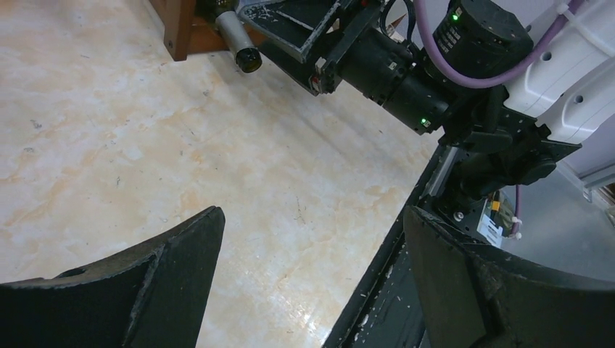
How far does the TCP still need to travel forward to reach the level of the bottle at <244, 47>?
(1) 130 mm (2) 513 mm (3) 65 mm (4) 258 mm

4

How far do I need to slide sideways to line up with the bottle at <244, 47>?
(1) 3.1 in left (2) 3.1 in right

1

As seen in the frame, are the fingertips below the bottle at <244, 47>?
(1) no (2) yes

2

